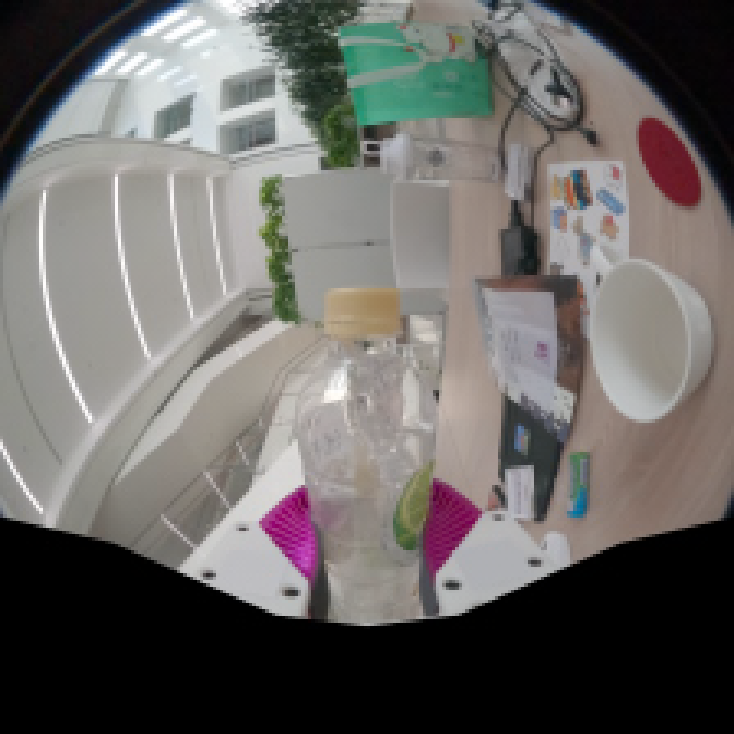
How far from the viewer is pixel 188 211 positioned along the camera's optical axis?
5.423 metres

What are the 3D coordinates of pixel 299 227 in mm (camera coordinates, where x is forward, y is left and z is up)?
(2590, 677, 1382)

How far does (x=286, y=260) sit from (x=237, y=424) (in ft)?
13.947

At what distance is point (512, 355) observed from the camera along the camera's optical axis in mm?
421

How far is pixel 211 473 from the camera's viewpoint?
4.932m

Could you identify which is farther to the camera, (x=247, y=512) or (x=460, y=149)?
(x=247, y=512)

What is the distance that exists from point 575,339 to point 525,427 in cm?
19.0

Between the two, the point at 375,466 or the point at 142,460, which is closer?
the point at 375,466

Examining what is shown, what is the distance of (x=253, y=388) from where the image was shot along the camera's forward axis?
20.100ft

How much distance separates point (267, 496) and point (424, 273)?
3590 mm

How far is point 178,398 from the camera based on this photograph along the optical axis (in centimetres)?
496.6

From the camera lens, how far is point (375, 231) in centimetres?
259.8

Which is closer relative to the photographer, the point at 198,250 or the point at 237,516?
the point at 237,516

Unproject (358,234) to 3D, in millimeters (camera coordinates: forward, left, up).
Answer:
(2624, 84, 1293)

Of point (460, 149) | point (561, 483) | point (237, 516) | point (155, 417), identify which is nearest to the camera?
point (561, 483)

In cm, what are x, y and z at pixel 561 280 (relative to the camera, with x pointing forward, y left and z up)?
(26.6, -22.7, 10.0)

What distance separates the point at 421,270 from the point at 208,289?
7.753 m

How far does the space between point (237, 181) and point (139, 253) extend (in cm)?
336.9

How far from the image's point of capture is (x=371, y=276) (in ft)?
9.358

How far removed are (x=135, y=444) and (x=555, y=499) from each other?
5.985 metres

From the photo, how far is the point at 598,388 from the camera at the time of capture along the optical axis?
24.1 centimetres

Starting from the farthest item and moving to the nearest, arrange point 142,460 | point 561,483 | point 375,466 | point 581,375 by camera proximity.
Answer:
point 142,460
point 561,483
point 581,375
point 375,466

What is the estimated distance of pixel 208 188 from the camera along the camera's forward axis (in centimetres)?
584.9
